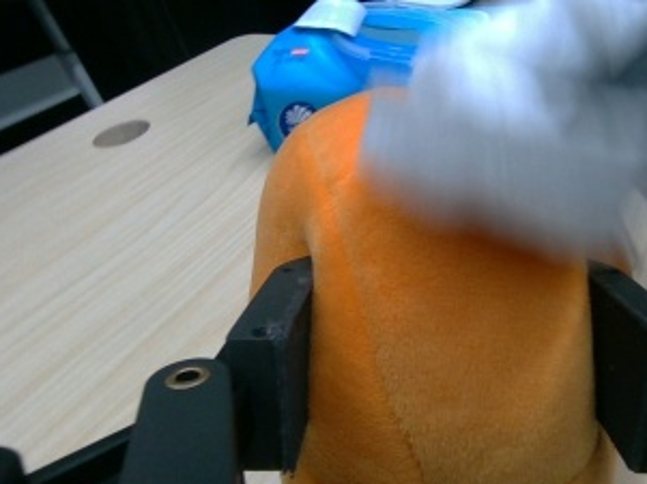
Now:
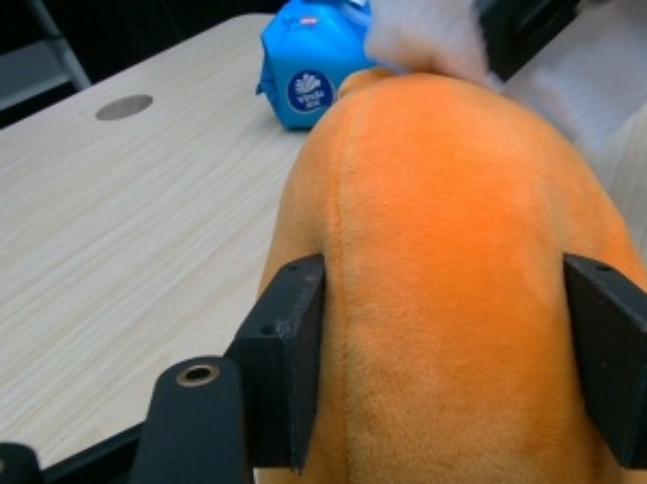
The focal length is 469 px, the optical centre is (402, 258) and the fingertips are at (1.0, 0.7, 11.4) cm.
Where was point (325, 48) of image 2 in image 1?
[315, 80]
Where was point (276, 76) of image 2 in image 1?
[267, 107]
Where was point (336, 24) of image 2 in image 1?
[326, 55]
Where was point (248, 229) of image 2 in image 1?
[236, 265]
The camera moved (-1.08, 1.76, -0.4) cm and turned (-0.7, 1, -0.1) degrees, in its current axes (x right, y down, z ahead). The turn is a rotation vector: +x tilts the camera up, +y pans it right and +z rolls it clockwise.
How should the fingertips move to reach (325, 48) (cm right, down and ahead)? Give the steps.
Match in image 1: (315, 80)
Lens distortion: small
With the camera's turn undone = (315, 80) rotated by (0.7, -1, 0.1) degrees = (306, 73)
Shift in y = 73 - 48 = 25 px
Pixels from centre = 73 - 258 = -185 px
Depth = (focal length · move down - pixels from centre · move ahead) / shift = (469 · 1.76 - (-185) · (-0.4)) / 25 = (825.44 - 74) / 25 = 751.44 / 25 = 30.1 cm
Right of the camera ≈ -4.9 cm
Down from the camera ≈ -13.6 cm
From the fingertips = (right, down, depth) - fingertips = (-4.9, -13.6, 30.1) - (1.0, 0.7, 11.4) = (-5.9, -14.3, 18.7) cm
Would closing now pinch that exact spot? no
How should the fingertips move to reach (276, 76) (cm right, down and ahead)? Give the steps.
Match in image 1: (267, 107)
Lens distortion: small
With the camera's turn undone = (267, 107) rotated by (0.7, -1, 0.1) degrees = (258, 100)
Shift in y = 100 - 76 = 24 px
Pixels from centre = 100 - 258 = -158 px
Depth = (focal length · move down - pixels from centre · move ahead) / shift = (469 · 1.76 - (-158) · (-0.4)) / 24 = (825.44 - 63.2) / 24 = 762.24 / 24 = 31.8 cm
Right of the camera ≈ -8.6 cm
Down from the camera ≈ -12.5 cm
From the fingertips = (right, down, depth) - fingertips = (-8.6, -12.5, 31.8) - (1.0, 0.7, 11.4) = (-9.6, -13.2, 20.4) cm
Would closing now pinch that exact spot? no
